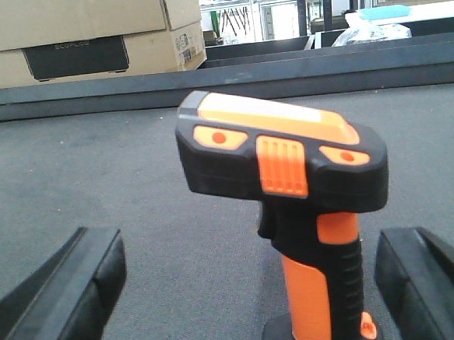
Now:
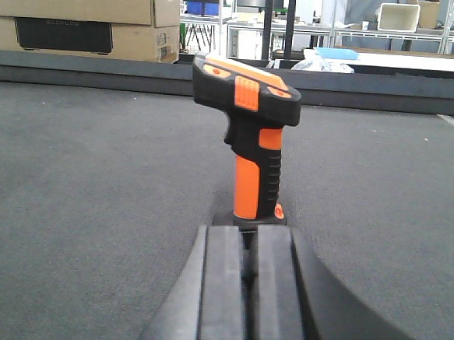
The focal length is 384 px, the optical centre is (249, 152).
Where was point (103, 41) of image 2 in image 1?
[118, 57]
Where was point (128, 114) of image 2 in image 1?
[153, 142]
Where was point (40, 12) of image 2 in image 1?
[46, 38]
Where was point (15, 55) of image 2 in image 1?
[31, 90]
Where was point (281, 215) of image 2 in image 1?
[373, 332]
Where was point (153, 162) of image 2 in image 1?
[180, 217]
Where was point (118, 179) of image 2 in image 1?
[135, 254]
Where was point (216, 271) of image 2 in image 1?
out of view
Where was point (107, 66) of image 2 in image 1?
[126, 85]
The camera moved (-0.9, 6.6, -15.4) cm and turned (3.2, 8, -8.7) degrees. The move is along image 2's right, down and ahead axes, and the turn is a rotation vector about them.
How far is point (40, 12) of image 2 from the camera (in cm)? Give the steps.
Match in image 1: (46, 38)
Lens distortion: small
Corrected for the turn = (46, 38) rotated by (-3.2, -8, 8.7) degrees = (-4, 17)
Disparity in x = -4 - 40 = -44 px
Pixels from centre = -4 - 249 = -253 px
Depth = (focal length * move right - pixels from centre * move ahead) / disparity = (384 * (-0.9) - (-253) * (-15.4)) / (-44) = (-345.6 - 3896.2) / (-44) = -4241.8 / (-44) = 96.4 cm
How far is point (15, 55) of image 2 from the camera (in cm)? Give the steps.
Match in image 1: (31, 90)
Lens distortion: small
Corrected for the turn = (31, 90) rotated by (-3.2, -8, 8.7) degrees = (-32, 68)
Disparity in x = -32 - 15 = -47 px
Pixels from centre = -32 - 249 = -281 px
Depth = (focal length * move right - pixels from centre * move ahead) / disparity = (384 * (-0.9) - (-281) * (-15.4)) / (-47) = (-345.6 - 4327.4) / (-47) = -4673 / (-47) = 99.4 cm
